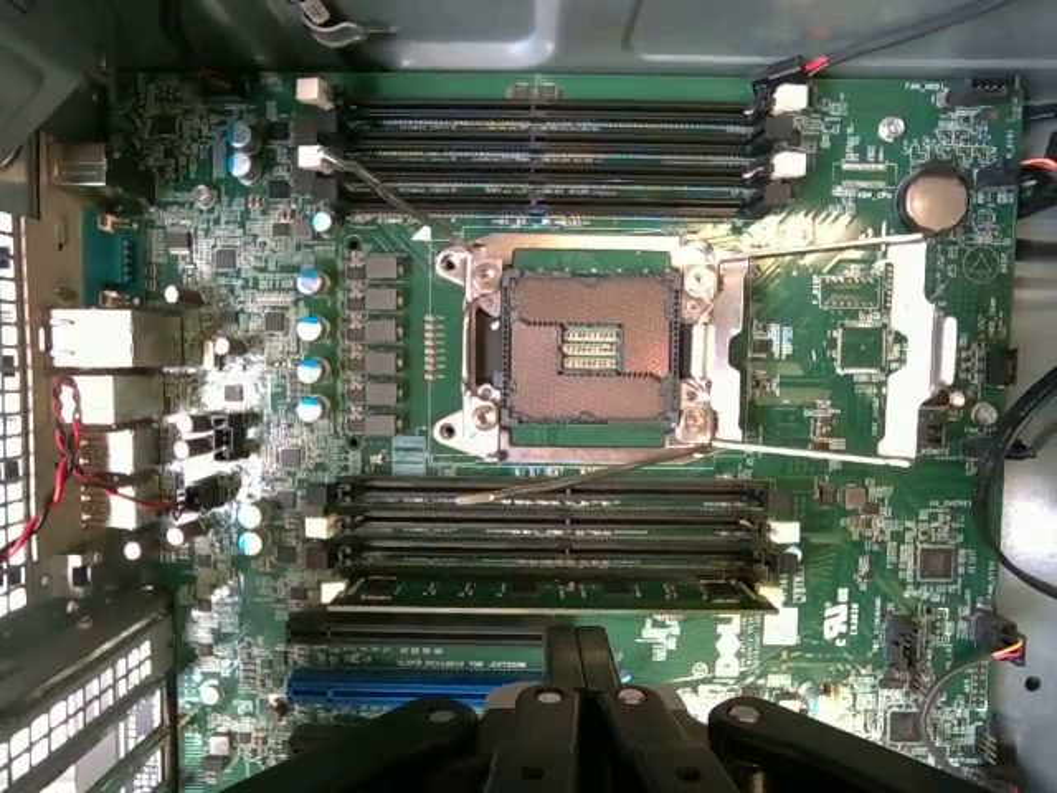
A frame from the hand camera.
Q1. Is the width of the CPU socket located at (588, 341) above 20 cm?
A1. No.

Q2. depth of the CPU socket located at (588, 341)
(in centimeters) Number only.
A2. 21.8

